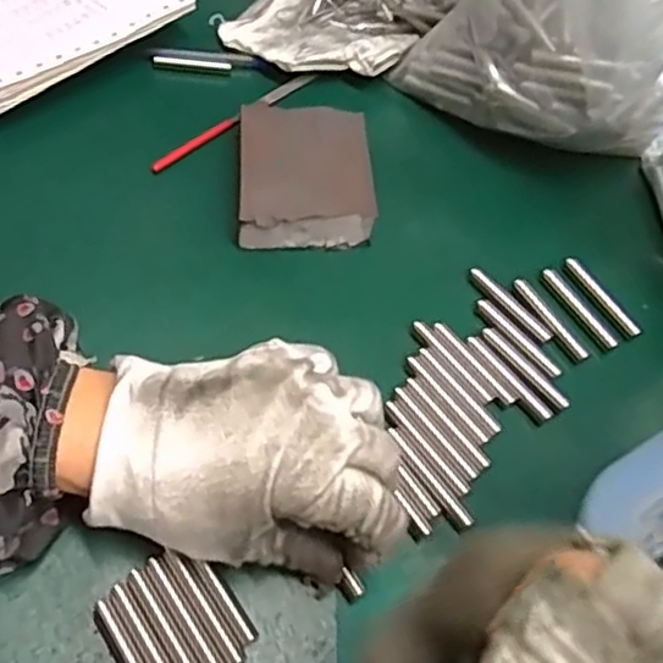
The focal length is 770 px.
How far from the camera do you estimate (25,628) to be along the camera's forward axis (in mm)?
284

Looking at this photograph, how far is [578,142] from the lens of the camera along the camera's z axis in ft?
1.45

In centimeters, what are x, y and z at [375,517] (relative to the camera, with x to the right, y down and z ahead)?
(1.3, 6.3, 28.3)

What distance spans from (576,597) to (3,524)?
0.630ft

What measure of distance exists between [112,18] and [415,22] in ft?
0.62

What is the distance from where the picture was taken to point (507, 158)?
19.49 inches

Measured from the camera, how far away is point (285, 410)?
0.931 ft

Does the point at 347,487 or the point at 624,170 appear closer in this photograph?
the point at 347,487

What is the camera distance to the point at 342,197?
384 millimetres

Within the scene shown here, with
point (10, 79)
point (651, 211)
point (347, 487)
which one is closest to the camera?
point (347, 487)

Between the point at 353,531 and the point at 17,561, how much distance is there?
12.5 centimetres

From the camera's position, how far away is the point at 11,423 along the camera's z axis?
0.844 feet

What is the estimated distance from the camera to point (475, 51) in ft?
1.38

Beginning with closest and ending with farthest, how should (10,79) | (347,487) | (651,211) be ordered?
(347,487)
(10,79)
(651,211)

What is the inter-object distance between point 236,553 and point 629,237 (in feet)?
1.05

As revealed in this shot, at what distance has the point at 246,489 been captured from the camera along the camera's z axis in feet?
0.89

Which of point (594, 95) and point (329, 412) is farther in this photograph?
point (594, 95)

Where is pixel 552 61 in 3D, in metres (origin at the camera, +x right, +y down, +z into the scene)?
(0.110, -0.137, 0.395)

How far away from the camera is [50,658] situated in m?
0.28

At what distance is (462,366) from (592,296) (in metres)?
0.09

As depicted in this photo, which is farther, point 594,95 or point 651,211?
point 651,211

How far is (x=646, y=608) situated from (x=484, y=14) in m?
0.33

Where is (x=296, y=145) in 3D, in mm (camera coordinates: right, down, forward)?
(-19, -100, 403)
